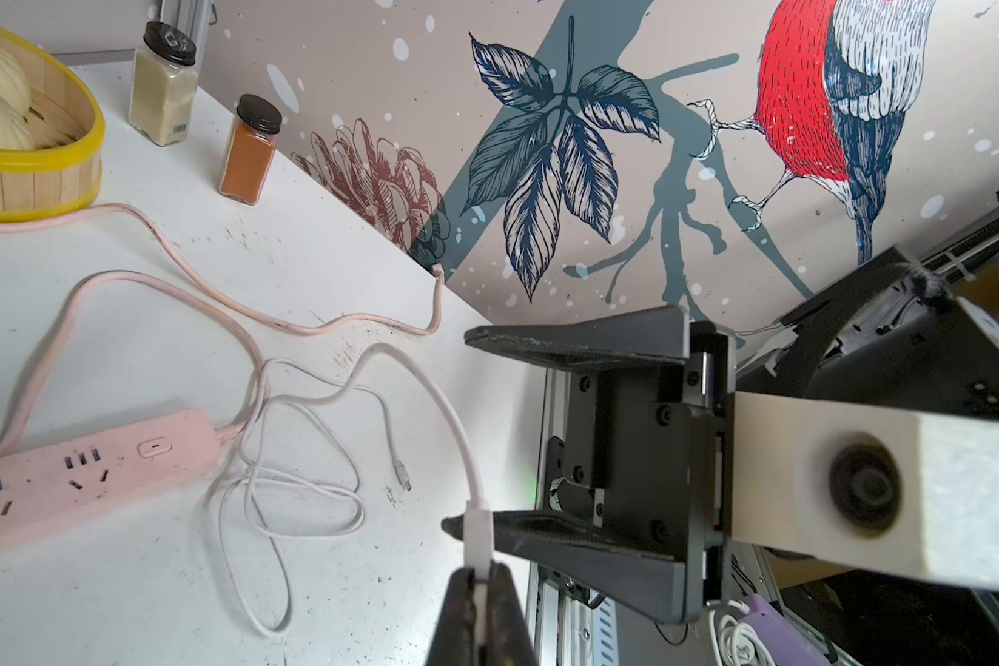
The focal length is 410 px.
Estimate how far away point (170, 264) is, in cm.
39.8
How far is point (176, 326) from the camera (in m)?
0.366
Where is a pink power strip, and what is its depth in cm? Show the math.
Position in the image: (67, 481)
Edge pixels: (30, 450), (59, 530)
Apparent span = sqrt((59 - 30)**2 + (530 - 450)**2) = 85 px
Actual span ~ 4.7 cm
Distance from the camera = focal length * actual span / apparent span = 410 * 4.7 / 85 = 22.7 cm
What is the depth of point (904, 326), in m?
0.163
